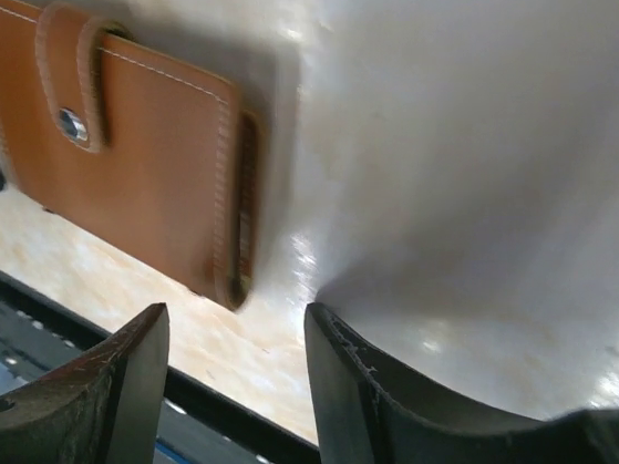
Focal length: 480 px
- Which of the spot at (549, 227) and the spot at (533, 405) is the camera farther from?
- The spot at (533, 405).
- Does the spot at (278, 446) sit beyond the 57 cm mark from the camera?
- No.
- Where along the depth axis is the spot at (564, 43), counting from the camera? Roughly is fine.
- Approximately 8 cm.
- how far is it the spot at (51, 359) to the spot at (533, 405)
Roughly is fine.
- Approximately 32 cm.
- Are the camera and the spot at (192, 3) separated by more than 15 cm?
- No.
- how far between the spot at (278, 446) and the spot at (564, 43)
Roughly is fine.
- Approximately 21 cm.
